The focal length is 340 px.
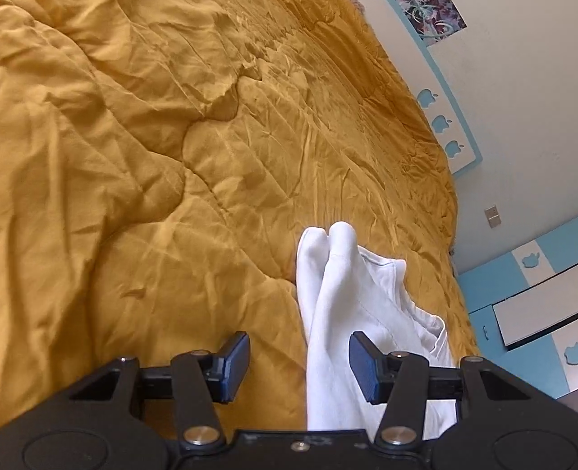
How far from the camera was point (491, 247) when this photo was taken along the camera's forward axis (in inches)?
84.89

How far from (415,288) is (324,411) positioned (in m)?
0.378

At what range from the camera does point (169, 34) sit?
7.75 inches

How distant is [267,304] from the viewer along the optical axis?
185 mm

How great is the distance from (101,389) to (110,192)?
78 millimetres

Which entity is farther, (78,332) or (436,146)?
(436,146)

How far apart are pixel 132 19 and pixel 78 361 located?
19.9 centimetres

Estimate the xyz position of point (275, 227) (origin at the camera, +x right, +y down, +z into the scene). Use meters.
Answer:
(-0.009, -0.006, 0.240)

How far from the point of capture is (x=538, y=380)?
1.371 m

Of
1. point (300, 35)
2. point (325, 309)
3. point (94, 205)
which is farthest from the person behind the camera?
point (300, 35)

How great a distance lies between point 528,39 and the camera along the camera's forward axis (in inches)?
50.40

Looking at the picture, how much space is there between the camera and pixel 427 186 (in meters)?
1.437

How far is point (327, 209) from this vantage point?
326mm

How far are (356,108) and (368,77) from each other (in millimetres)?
306

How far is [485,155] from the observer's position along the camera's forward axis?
1.766 metres

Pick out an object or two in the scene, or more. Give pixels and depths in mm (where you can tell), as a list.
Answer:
- small white garment [350,305]
- mustard-yellow quilt [112,166]: 128 mm

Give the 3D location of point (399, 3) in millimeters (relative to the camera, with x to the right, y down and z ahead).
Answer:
(533, -1173, 1348)

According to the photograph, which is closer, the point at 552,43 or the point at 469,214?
the point at 552,43
